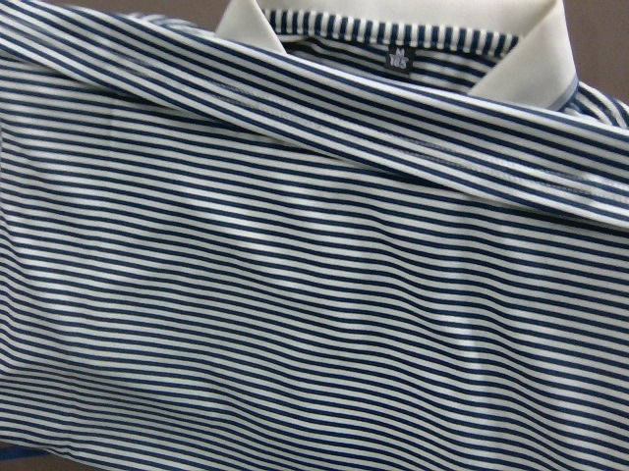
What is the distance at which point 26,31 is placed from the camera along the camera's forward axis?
27.1cm

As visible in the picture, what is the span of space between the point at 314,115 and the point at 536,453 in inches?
9.44

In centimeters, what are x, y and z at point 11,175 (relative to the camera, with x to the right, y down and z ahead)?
(-19.7, -3.8, 29.3)

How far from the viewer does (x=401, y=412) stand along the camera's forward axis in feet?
0.920

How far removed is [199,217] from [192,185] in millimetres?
19

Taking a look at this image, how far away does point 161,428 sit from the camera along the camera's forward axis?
1.021 feet

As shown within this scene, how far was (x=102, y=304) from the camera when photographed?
0.296m

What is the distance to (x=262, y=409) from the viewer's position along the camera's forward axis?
293 millimetres

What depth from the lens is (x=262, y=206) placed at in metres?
0.271

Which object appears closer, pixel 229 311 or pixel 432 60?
pixel 432 60

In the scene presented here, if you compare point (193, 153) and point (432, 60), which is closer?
point (432, 60)

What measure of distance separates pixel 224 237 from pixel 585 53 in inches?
8.67

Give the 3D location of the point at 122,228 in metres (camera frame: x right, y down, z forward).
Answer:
(-0.122, -0.004, 0.288)

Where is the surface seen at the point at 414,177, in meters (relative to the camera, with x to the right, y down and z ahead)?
(0.055, -0.032, 0.253)

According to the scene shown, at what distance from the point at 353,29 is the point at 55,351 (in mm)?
277

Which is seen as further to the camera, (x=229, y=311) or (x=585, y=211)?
(x=229, y=311)

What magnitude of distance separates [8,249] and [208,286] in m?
0.138

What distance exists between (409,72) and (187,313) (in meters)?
0.198

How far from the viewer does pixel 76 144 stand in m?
0.282

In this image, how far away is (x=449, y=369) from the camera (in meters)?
0.271

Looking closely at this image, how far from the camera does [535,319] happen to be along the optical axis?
0.841ft
